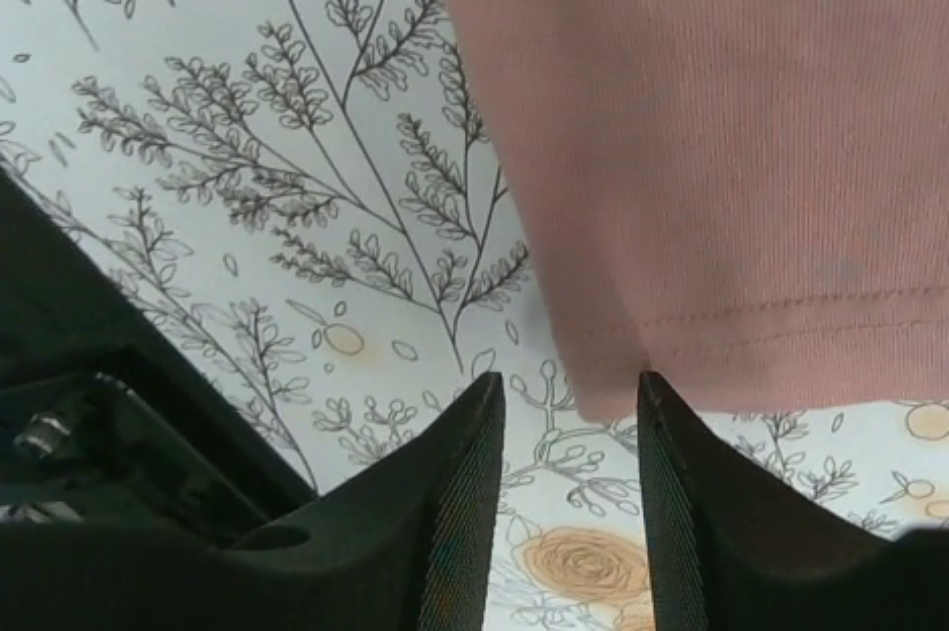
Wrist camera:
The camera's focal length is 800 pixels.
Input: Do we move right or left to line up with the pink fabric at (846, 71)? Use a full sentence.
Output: Measured against the claw, the pink fabric lies right.
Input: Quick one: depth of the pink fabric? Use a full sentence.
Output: In camera coordinates, the pink fabric has a depth of 11 centimeters.
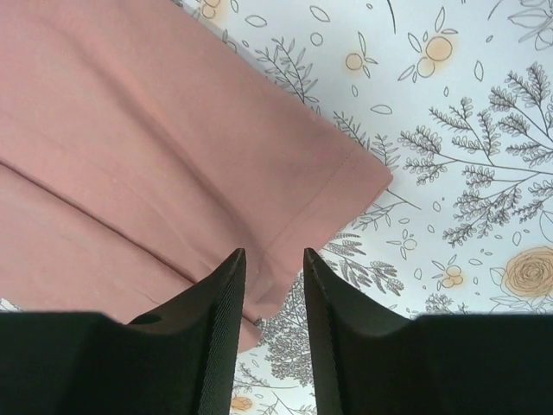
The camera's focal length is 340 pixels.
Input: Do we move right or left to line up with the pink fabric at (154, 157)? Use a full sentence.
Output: Measured against the claw, the pink fabric lies left.
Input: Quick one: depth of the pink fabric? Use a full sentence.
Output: In camera coordinates, the pink fabric has a depth of 20 centimeters.
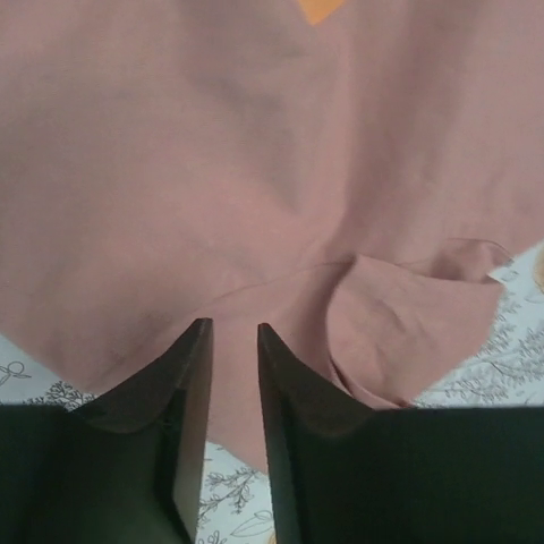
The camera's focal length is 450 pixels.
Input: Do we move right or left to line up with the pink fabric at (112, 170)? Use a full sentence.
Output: Measured against the claw, the pink fabric lies left.
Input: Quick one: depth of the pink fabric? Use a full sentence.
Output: In camera coordinates, the pink fabric has a depth of 16 centimeters.
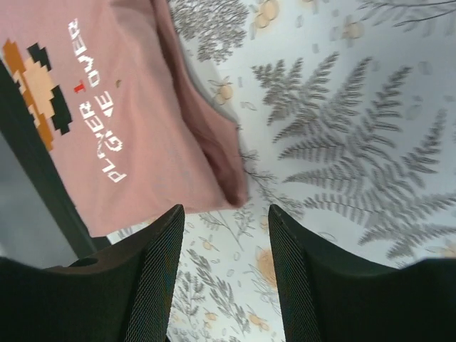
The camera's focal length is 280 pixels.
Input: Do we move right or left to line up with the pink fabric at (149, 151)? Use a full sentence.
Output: Measured against the claw, the pink fabric lies left.
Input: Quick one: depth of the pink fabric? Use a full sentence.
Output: In camera coordinates, the pink fabric has a depth of 22 centimeters.
